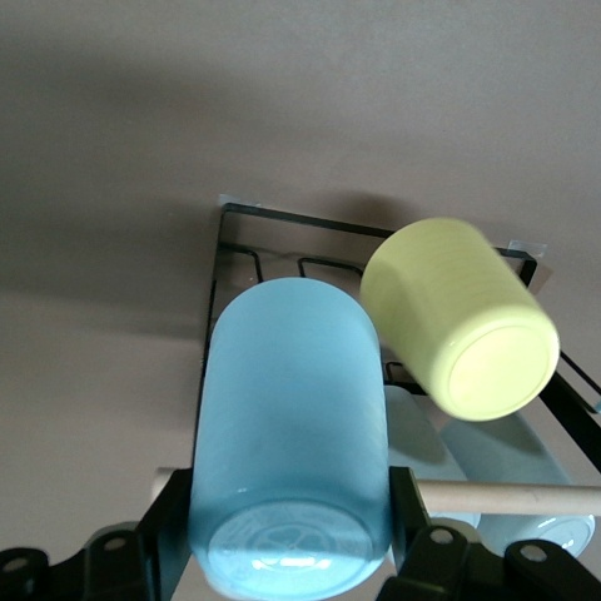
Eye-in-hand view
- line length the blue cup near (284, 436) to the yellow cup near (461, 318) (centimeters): 9.7
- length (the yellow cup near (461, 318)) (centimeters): 9.8
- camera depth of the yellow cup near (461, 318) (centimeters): 19.3
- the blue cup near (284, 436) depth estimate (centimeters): 12.7
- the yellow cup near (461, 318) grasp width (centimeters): 6.3
